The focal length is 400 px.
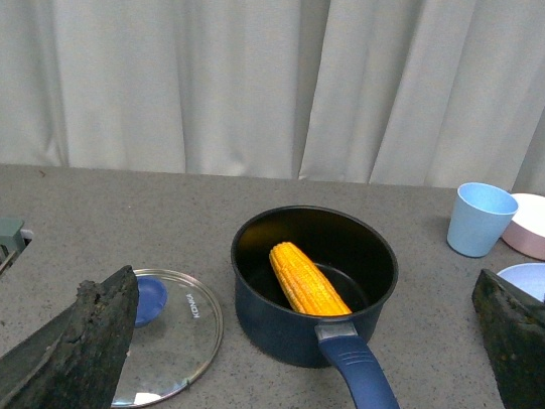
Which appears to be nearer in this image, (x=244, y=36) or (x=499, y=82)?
(x=244, y=36)

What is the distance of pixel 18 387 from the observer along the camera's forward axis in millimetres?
61

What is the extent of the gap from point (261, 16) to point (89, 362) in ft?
1.850

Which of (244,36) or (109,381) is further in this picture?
(244,36)

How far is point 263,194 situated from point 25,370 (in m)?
0.603

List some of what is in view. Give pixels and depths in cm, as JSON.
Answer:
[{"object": "pot", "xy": [277, 312], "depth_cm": 35.2}]

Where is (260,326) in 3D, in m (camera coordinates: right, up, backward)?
(-0.012, -0.117, -0.384)

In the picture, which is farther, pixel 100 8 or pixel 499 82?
pixel 499 82

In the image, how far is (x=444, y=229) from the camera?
62.0 cm

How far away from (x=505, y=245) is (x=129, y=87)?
2.006ft

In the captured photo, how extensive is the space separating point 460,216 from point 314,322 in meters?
0.312

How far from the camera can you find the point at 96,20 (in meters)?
0.568

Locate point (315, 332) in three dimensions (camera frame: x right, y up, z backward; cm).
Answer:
(3.7, -10.9, -34.2)

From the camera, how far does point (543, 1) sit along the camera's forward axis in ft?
1.852

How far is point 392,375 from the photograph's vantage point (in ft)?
1.303

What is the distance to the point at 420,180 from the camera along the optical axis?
2.358 feet

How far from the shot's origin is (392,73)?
24.53 inches

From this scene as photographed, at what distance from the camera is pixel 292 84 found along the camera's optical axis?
0.611 metres
